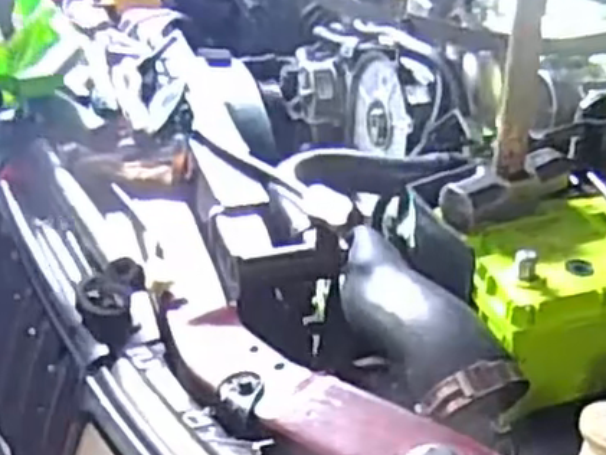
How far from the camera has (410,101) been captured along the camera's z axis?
1.107 metres

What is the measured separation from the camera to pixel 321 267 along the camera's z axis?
2.687 feet

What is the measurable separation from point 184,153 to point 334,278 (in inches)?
9.30

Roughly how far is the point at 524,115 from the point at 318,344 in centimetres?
26.1

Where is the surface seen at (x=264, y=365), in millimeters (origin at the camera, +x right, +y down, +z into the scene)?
(-30, 109, 714)

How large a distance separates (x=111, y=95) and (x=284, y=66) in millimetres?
358

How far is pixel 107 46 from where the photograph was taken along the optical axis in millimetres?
1195

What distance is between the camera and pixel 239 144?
959 mm

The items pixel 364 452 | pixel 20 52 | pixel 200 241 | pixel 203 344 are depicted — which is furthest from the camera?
pixel 20 52

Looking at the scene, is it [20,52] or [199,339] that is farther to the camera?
[20,52]

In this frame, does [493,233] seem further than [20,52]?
No

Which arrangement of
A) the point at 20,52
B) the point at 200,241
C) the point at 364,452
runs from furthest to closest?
the point at 20,52
the point at 200,241
the point at 364,452

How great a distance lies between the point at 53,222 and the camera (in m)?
0.939

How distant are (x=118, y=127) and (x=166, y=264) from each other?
0.230 m

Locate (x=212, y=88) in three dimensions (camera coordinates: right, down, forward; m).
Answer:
(-0.103, -0.158, 1.100)

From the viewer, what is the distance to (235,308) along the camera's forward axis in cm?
79.0

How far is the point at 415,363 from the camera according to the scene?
2.254ft

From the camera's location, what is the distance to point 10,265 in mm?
961

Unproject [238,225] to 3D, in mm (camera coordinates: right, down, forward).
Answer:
(-59, 0, 857)

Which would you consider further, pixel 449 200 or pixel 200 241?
pixel 200 241

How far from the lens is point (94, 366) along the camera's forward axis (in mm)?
764

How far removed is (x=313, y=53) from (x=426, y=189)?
50.8cm
